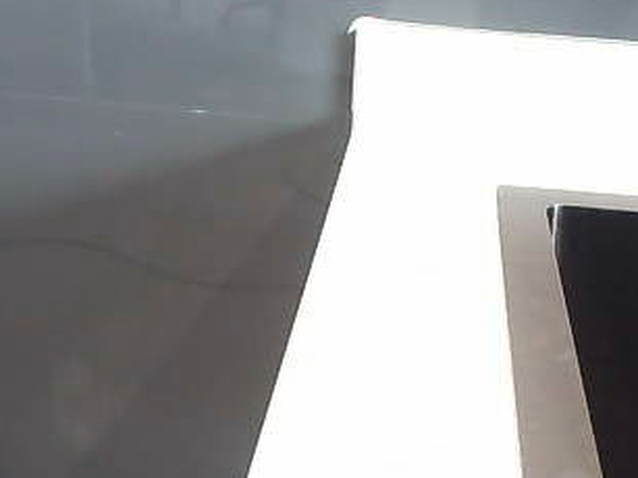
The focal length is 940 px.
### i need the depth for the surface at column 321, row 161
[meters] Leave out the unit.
0.635

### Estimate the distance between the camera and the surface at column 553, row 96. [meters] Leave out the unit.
0.597

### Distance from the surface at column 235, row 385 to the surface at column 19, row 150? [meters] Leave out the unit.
0.220

